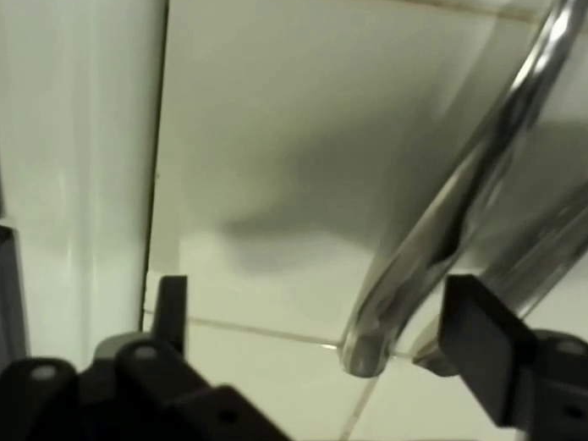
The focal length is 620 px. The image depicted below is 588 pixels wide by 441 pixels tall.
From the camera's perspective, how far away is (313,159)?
0.534 feet

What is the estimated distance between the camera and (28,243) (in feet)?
0.63

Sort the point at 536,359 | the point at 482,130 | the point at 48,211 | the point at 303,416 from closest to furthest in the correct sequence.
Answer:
the point at 536,359
the point at 482,130
the point at 48,211
the point at 303,416

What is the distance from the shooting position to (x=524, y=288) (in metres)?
0.19

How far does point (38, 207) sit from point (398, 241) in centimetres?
10.8

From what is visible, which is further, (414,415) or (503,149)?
(414,415)

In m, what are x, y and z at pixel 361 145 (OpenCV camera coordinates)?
(0.016, -0.019, 0.160)

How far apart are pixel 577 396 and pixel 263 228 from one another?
0.307 ft

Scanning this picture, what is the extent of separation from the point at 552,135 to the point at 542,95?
0.01 meters

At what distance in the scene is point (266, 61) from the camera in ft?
0.48

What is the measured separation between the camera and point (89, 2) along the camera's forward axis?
5.45 inches

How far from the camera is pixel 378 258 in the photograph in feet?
0.60

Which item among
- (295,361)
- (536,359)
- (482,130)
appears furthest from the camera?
(295,361)

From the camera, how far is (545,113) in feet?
0.51

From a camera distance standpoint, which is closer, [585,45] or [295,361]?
[585,45]

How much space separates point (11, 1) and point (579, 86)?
0.13 meters

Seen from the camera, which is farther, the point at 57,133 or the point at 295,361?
the point at 295,361

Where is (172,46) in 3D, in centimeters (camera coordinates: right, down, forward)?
(-2.9, -4.1, 14.3)

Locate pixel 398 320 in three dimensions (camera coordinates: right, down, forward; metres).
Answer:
(0.031, 0.031, 0.198)

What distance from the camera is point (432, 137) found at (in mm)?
158

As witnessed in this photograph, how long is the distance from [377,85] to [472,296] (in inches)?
2.15

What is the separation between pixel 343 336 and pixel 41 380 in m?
0.12

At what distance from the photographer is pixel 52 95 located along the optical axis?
0.15 meters
